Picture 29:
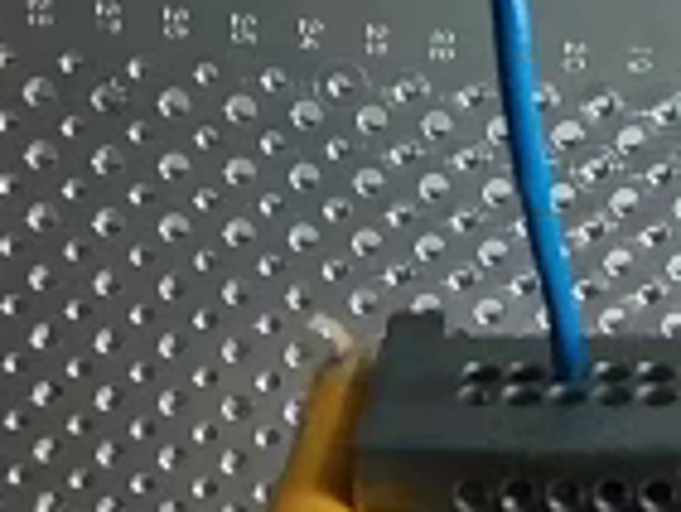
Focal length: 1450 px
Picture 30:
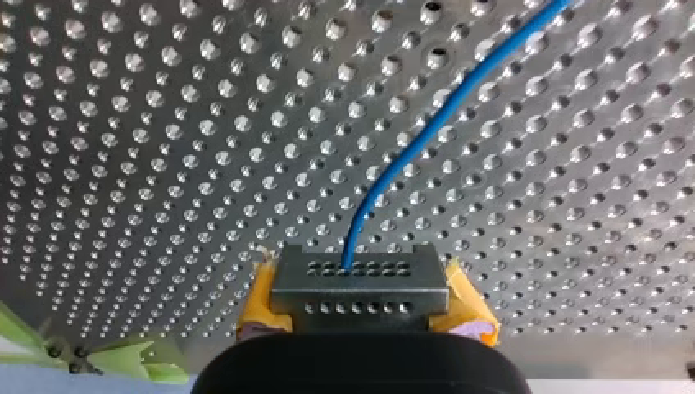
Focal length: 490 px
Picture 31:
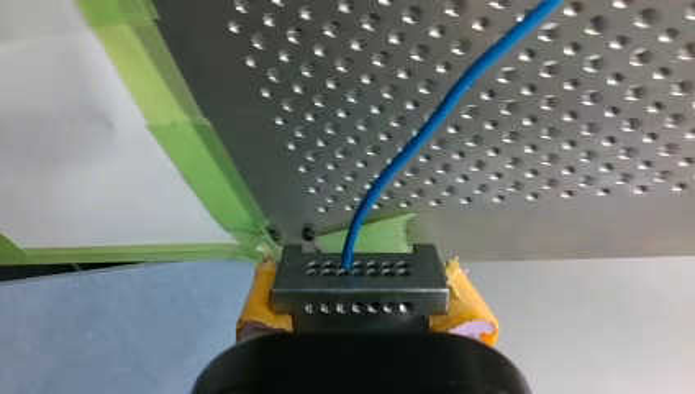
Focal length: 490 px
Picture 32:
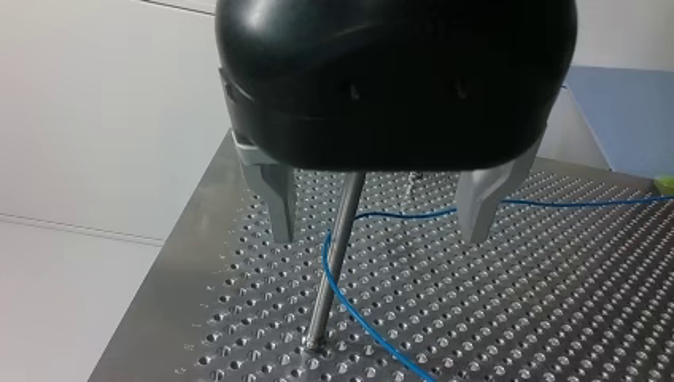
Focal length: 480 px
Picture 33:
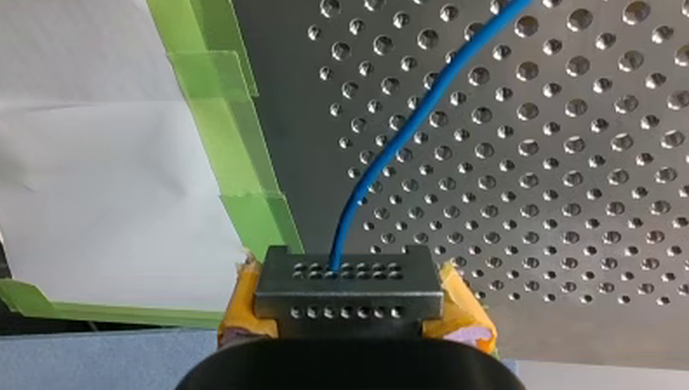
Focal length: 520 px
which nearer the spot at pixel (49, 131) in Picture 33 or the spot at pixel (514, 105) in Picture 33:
spot at pixel (514, 105) in Picture 33
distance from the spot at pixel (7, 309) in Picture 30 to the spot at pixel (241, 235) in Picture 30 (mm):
264
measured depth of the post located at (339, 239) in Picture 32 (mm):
298
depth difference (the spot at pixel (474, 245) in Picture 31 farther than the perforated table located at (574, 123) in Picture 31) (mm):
99
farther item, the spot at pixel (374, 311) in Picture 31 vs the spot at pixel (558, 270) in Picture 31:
spot at pixel (558, 270) in Picture 31
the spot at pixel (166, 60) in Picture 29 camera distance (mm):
453
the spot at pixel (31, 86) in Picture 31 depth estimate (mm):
322
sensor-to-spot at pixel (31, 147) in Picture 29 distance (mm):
469
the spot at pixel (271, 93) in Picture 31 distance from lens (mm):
293
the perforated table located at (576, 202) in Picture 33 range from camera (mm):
280
